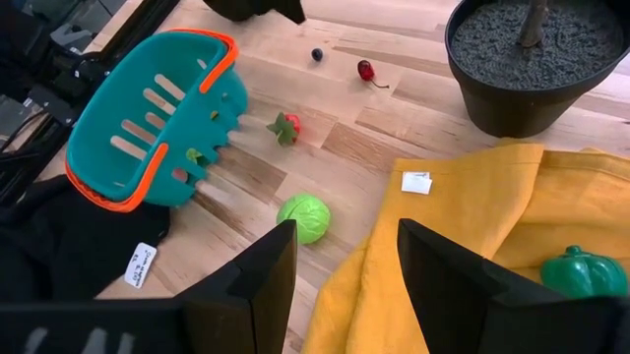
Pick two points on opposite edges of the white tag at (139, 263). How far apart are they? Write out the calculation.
Actual span ≈ 5.0 cm
Endpoints: (131, 284), (147, 245)
Span in pixels = √((147 - 131)² + (284 - 245)²) = 42 px
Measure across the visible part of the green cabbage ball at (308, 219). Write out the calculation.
Actual span ≈ 4.7 cm
Endpoints: (288, 201), (323, 233)
Span in pixels = √((323 - 288)² + (233 - 201)²) = 47 px
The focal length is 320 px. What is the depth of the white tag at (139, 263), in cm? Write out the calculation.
Depth = focal length × actual span / span in pixels = 320 × 5.0 / 42 = 38.1 cm
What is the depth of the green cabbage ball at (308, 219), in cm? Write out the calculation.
Depth = focal length × actual span / span in pixels = 320 × 4.7 / 47 = 32.0 cm
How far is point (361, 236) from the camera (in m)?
0.315
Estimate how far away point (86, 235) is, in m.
0.424
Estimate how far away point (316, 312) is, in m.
0.281
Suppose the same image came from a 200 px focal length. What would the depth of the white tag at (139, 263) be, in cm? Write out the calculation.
Depth = focal length × actual span / span in pixels = 200 × 5.0 / 42 = 23.8 cm
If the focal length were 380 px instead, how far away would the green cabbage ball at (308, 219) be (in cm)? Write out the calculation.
Depth = focal length × actual span / span in pixels = 380 × 4.7 / 47 = 38.0 cm
